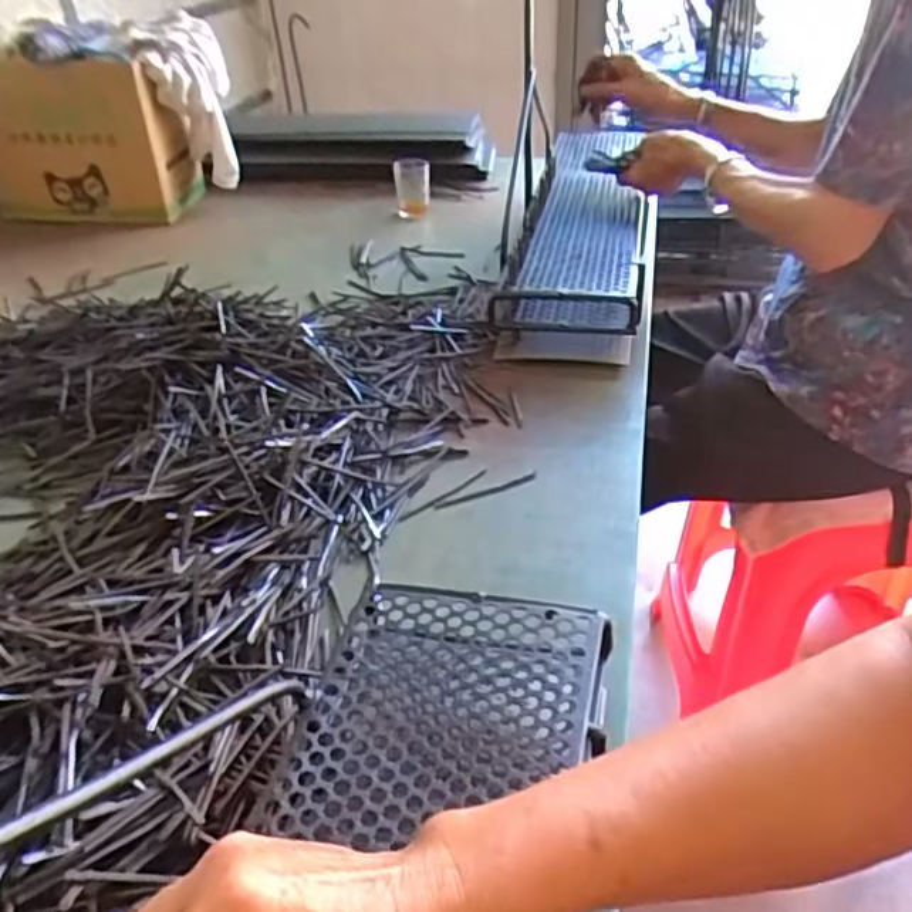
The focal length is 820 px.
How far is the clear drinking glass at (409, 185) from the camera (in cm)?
125.5
